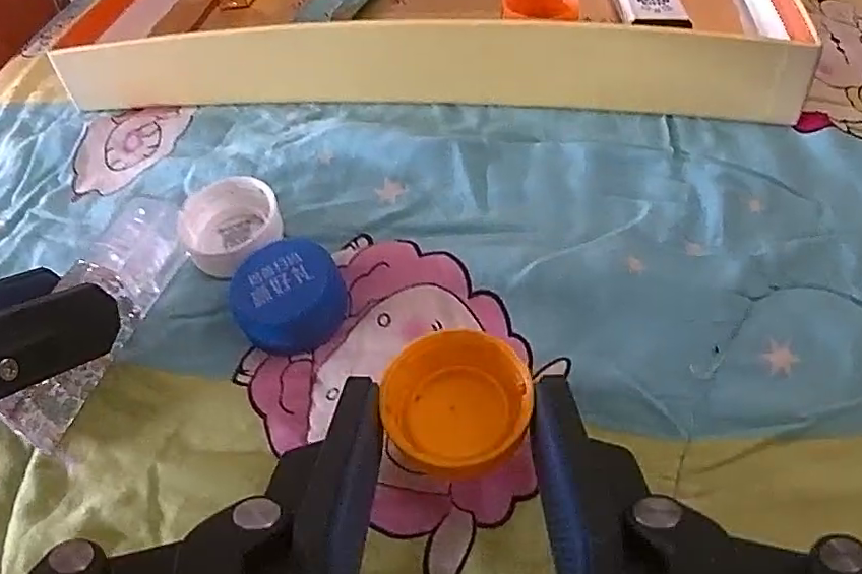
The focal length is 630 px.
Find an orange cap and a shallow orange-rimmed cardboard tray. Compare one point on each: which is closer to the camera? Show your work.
Orange cap: pixel (456, 396), depth ≈ 12.5 cm
Shallow orange-rimmed cardboard tray: pixel (750, 71), depth ≈ 18.3 cm
Comparison: 12.5 < 18.3
Answer: orange cap
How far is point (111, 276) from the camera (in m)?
0.158
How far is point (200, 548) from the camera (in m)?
0.069
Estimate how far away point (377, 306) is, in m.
0.159
